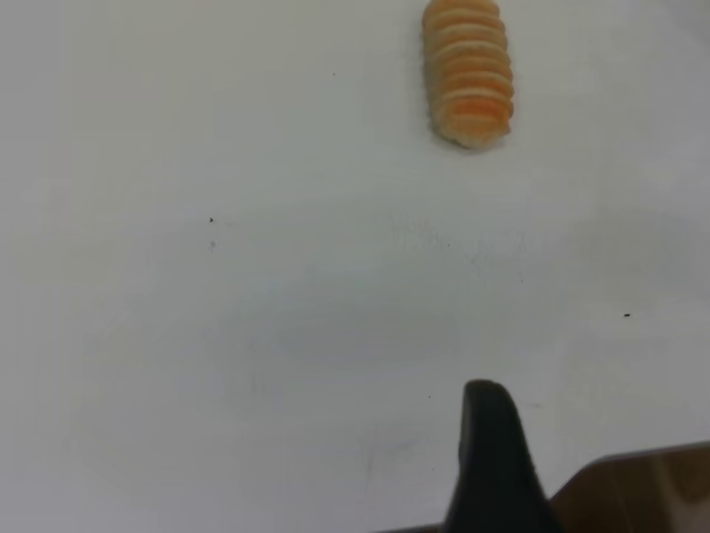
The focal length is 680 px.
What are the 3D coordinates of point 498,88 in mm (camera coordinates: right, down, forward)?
(101, -138, 506)

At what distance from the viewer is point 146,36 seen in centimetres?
58.5

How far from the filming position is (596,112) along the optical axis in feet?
1.763

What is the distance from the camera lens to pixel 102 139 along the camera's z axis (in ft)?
1.762

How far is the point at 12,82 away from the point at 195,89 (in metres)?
0.152

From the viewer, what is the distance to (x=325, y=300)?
1.544 ft

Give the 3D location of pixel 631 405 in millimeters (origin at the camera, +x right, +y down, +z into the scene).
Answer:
(170, 83, 433)

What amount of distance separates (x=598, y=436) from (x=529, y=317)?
8.7 centimetres

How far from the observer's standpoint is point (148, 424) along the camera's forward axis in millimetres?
434

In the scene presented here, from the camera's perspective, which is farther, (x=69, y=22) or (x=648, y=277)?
(x=69, y=22)

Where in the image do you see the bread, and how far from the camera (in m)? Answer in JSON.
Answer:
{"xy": [468, 68], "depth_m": 0.509}

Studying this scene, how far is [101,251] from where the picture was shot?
19.37 inches

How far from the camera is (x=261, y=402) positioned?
0.439 meters

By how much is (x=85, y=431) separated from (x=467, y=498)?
15.69 inches

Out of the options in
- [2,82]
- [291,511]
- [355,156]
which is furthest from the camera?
[2,82]

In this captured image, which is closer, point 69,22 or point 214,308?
point 214,308

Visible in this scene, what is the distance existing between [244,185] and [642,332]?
0.987 ft

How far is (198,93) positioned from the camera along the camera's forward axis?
55.5 centimetres
